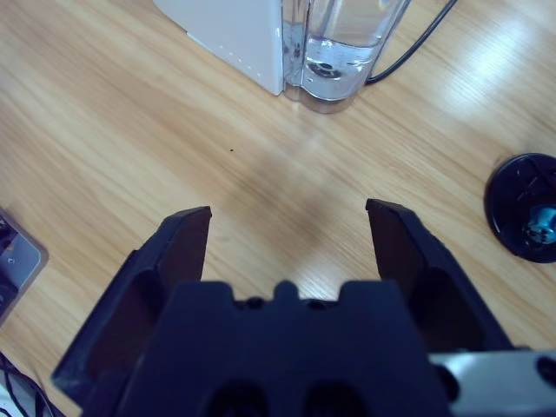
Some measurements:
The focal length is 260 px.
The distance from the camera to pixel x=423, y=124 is 0.27 meters.
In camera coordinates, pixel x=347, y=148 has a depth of 0.27 meters.
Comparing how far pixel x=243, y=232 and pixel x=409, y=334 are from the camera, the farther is pixel x=243, y=232.
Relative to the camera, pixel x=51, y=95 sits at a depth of 0.27 meters.
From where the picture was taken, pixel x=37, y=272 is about 0.25 meters away.
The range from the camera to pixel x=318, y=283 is 0.25 meters.
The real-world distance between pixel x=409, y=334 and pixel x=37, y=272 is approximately 0.34 meters.
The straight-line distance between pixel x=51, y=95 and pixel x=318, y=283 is 0.35 meters.
